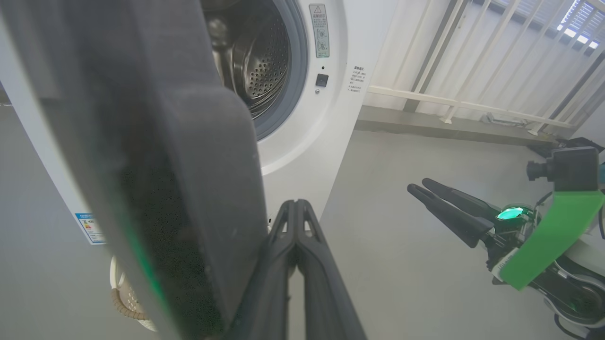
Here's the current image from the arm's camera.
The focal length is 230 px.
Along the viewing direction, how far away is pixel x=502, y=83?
1.417 metres.
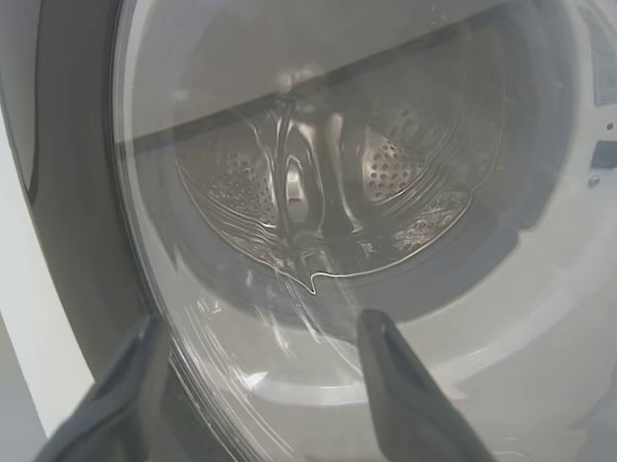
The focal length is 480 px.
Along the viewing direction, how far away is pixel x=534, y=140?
0.372 metres.
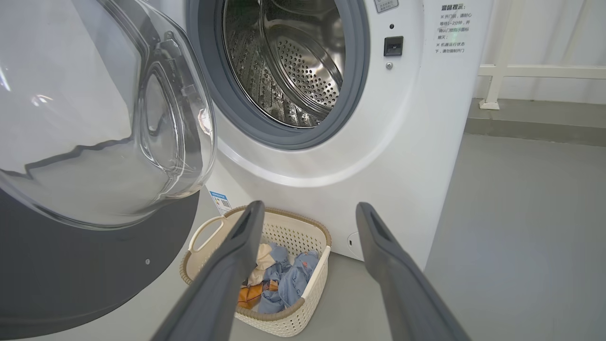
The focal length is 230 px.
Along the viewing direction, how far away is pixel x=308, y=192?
0.471 metres.
